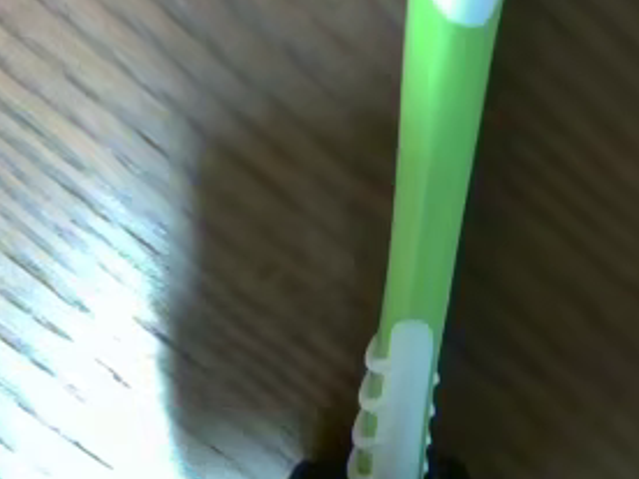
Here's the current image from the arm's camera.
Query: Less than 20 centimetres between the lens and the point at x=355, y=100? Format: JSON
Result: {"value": true}
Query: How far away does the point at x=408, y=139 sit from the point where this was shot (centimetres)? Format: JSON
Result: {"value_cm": 8.3}
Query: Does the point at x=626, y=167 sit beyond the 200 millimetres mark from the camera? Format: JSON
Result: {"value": false}
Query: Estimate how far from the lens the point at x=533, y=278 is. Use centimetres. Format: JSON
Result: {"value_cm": 8.9}
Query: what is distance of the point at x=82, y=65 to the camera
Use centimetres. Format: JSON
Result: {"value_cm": 8.7}
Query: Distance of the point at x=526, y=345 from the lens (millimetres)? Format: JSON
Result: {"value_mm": 91}
